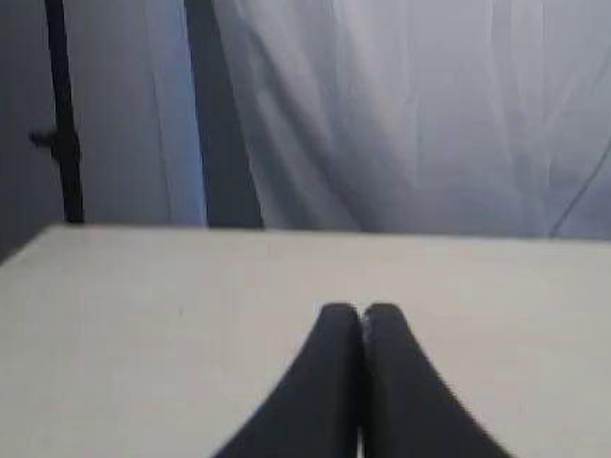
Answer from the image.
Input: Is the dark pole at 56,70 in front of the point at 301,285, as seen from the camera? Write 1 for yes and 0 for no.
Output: 0
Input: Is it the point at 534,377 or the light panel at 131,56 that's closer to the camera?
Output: It looks like the point at 534,377 is nearer.
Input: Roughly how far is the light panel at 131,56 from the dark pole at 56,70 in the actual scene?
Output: It's about 0.125 m.
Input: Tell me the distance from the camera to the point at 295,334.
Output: About 0.558 m.
